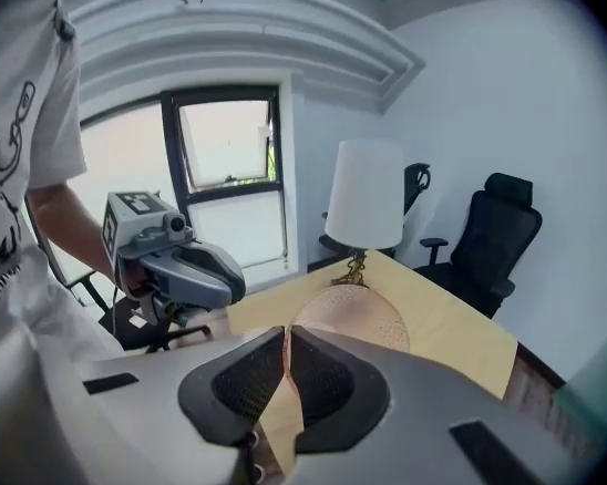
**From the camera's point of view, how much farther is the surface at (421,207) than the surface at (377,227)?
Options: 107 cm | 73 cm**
107 cm

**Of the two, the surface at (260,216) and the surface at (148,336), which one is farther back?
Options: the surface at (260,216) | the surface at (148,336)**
the surface at (260,216)

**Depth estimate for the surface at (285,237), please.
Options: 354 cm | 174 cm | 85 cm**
174 cm

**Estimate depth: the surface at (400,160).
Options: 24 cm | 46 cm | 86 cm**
24 cm

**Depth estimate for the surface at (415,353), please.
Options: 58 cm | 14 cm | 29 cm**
29 cm

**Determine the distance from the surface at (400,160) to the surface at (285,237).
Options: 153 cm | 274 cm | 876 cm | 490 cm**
153 cm

